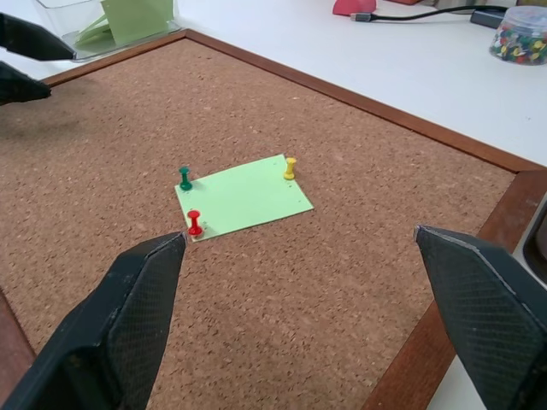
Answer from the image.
distance from camera to the point at column 264, row 353? Answer in a sentence.
The camera depth at the point at column 264, row 353 is 0.142 metres.
distance from camera to the point at column 225, row 378? Answer in a sentence.
The camera depth at the point at column 225, row 378 is 0.136 metres.
distance from camera to the green note at column 246, row 196? Answer in a sentence.
The camera depth at the green note at column 246, row 196 is 0.207 metres.
